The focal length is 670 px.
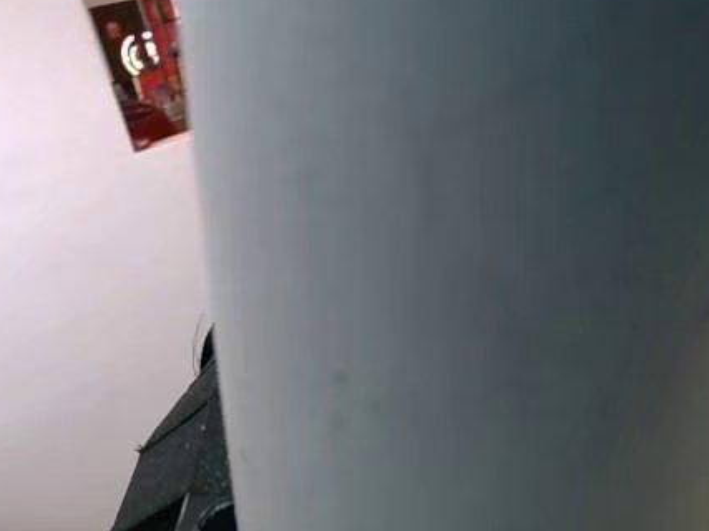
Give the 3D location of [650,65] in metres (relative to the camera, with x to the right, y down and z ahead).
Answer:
(0.018, -0.012, 0.040)

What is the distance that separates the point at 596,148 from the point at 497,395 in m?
0.02

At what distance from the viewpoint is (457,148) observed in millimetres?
43

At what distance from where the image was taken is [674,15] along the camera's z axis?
39 millimetres

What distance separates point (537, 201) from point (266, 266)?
21 mm

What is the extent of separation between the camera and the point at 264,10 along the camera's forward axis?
44 mm

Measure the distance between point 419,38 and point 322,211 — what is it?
1.4cm

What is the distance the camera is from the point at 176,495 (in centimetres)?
6.7

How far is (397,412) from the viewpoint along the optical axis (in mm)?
53

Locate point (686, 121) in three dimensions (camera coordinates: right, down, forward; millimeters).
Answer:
(21, -9, 42)

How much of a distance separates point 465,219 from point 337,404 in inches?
0.74

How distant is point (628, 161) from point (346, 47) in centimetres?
2.0

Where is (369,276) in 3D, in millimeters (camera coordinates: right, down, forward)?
(1, 1, 48)

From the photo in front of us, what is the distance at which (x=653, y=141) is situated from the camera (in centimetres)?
4.2

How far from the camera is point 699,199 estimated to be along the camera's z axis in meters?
0.04

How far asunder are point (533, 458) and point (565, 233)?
19 mm

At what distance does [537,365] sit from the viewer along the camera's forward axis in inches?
1.95

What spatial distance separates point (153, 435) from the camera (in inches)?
3.04
